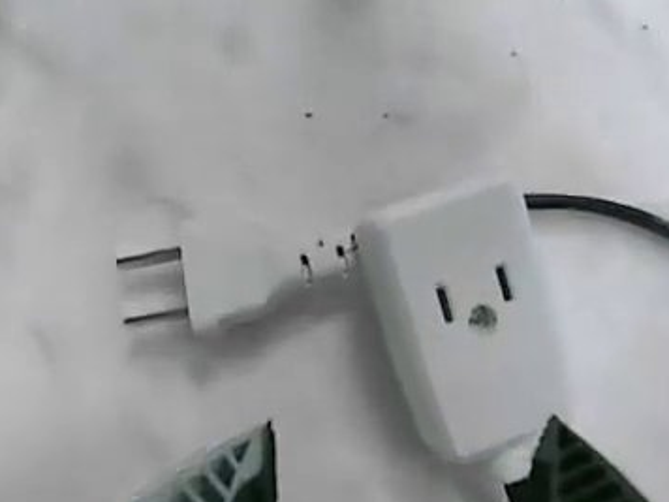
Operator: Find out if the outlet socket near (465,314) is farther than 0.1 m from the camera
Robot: yes
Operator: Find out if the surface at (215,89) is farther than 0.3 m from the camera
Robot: no
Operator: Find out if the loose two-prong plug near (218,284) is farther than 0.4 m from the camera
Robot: no
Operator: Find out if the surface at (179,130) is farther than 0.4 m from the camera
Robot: no
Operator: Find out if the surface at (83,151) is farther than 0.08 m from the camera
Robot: yes
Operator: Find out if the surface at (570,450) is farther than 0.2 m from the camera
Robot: no
